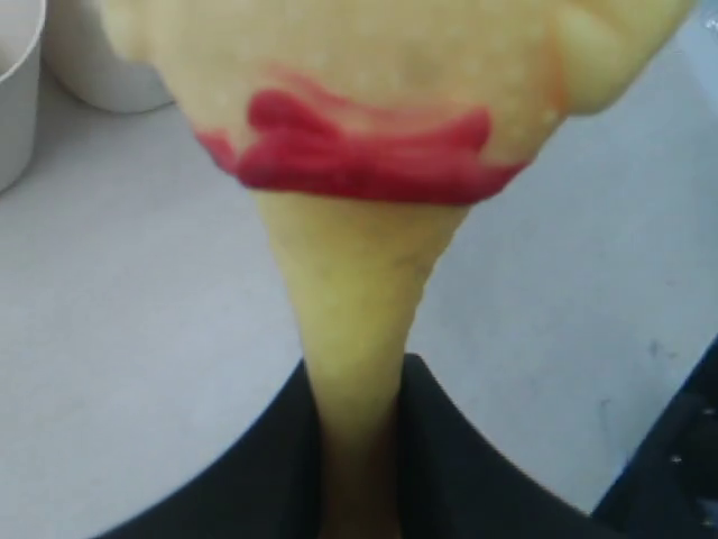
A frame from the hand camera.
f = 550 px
From this vantage point, how far off is the point at x=67, y=207?
Approx. 35.4 centimeters
From this vantage point, how far off is the point at x=553, y=376?
Approx. 48.1 centimeters
From this vantage point, how far off is the point at x=543, y=331?
Approx. 49.0 centimeters
